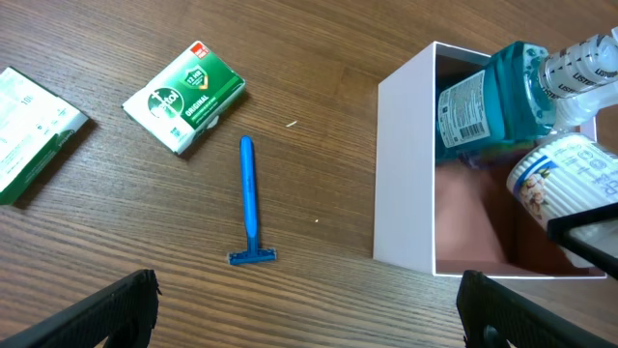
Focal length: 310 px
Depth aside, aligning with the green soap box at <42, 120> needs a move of 8 inches left and 0 inches up.
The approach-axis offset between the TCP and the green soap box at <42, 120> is 6 inches.
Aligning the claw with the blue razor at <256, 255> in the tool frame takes 2 inches left and 4 inches down.
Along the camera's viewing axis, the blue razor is 11 inches out.
